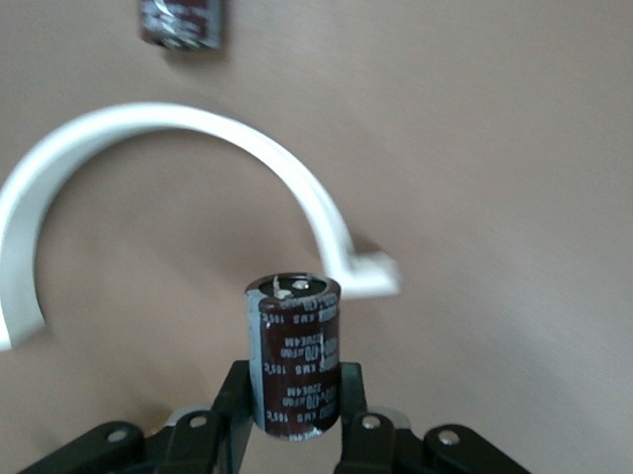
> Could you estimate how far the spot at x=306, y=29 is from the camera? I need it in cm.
Approx. 18.9 centimetres
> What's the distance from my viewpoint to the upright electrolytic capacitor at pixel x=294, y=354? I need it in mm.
Approx. 129 millimetres
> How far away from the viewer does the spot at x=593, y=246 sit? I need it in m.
Approx. 0.201 metres
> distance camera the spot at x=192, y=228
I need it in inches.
Approx. 8.3 inches
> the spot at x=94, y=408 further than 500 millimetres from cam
No
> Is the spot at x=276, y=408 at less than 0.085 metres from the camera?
No
